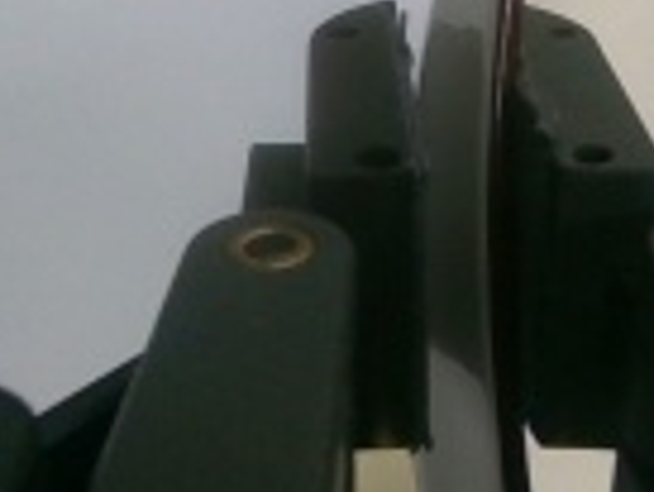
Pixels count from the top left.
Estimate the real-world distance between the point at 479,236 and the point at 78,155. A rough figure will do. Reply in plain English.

Somewhere around 202 millimeters.

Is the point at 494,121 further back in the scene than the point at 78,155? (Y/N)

N.

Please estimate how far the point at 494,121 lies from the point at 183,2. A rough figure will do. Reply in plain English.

approx 251 millimeters

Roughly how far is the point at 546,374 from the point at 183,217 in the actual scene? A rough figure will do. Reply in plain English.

Close to 203 millimeters.

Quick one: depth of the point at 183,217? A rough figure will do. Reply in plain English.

That's 282 millimeters.

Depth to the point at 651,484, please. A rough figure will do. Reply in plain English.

Looks like 81 millimeters.

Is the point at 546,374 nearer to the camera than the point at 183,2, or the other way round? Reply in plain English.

The point at 546,374 is nearer the lens.

